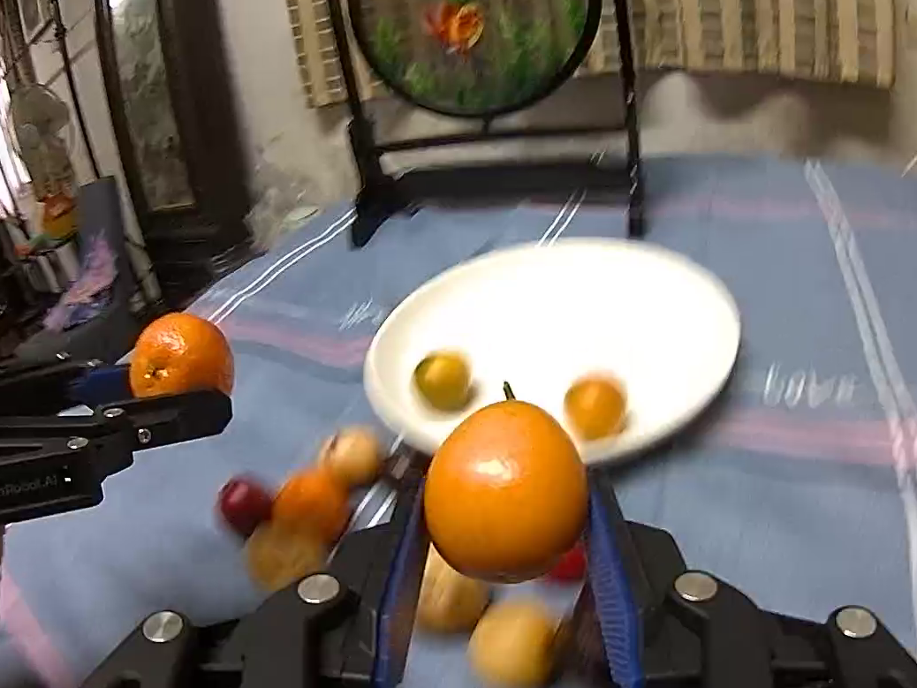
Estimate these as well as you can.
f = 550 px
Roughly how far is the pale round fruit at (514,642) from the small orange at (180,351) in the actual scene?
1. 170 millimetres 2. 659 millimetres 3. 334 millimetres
1. 170 millimetres
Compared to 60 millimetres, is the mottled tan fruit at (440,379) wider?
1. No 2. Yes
1. No
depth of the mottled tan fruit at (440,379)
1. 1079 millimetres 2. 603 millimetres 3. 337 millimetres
3. 337 millimetres
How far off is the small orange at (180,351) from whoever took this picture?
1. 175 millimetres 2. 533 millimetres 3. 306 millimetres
1. 175 millimetres
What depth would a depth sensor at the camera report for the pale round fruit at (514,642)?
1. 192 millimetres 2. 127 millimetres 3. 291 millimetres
1. 192 millimetres
